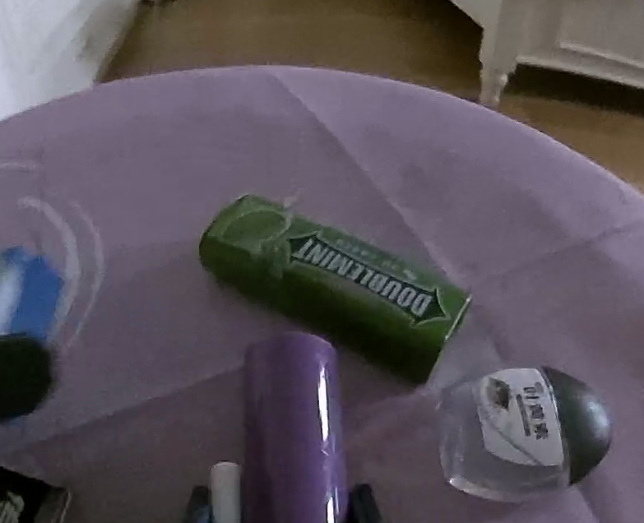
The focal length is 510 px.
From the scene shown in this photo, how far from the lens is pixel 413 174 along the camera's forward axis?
0.683 feet

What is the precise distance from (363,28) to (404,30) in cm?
15.1

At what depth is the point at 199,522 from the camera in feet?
0.31

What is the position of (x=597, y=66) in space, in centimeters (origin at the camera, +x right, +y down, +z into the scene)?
(85.1, -65.8, 134.7)

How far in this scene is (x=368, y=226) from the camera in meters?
0.19

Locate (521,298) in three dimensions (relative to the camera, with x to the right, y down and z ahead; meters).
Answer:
(0.070, 0.010, 0.169)

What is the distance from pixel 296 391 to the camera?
0.386 feet

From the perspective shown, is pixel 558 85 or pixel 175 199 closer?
pixel 175 199

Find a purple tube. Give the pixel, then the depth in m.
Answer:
(293,469), 0.105 m

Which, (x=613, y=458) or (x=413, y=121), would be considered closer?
(x=613, y=458)

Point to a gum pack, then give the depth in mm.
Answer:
(338, 284), 146 mm

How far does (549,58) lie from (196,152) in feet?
4.77

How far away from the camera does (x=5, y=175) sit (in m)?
0.21

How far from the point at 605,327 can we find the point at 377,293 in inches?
3.47

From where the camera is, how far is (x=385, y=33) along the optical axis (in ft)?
5.81

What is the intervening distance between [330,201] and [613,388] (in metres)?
0.12

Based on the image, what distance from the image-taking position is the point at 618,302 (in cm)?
16.8

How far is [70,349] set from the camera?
0.15 meters
